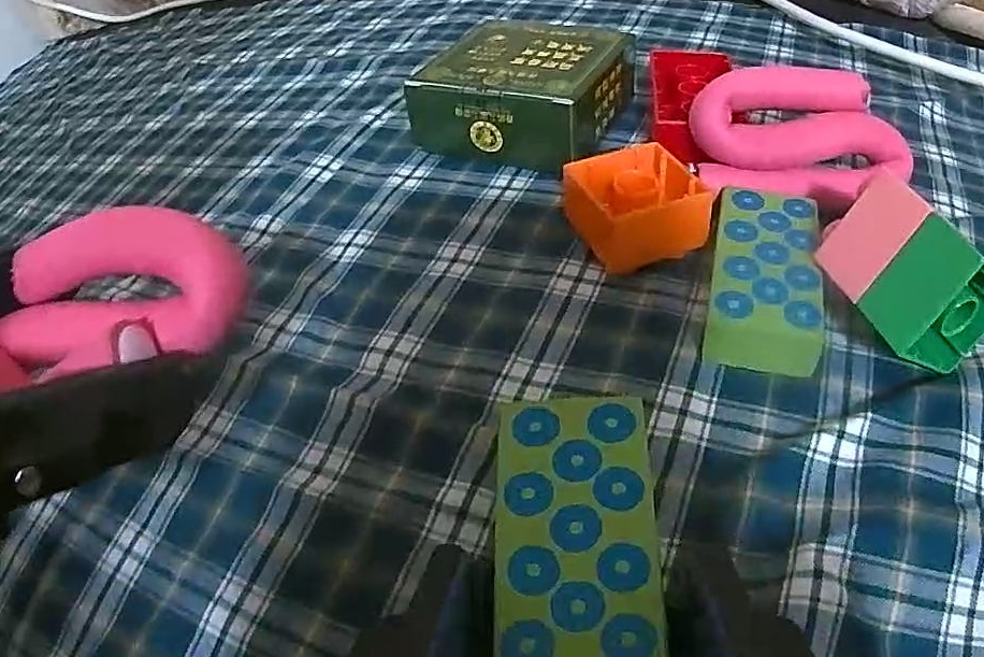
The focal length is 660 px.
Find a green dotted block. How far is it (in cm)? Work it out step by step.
Position in the image: (578, 582)
Opposite edges: (495, 553), (658, 543)
Size in the image = √((658 − 495)² + (553 − 543)²) = 163 px
True size ≈ 3.0 cm
Depth = focal length × true size / size in the image = 660 × 3.0 / 163 = 12.1 cm
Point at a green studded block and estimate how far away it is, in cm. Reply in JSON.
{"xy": [936, 300], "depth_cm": 13.6}
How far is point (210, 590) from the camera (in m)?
0.127
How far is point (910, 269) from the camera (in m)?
0.141
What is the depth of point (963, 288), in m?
0.139
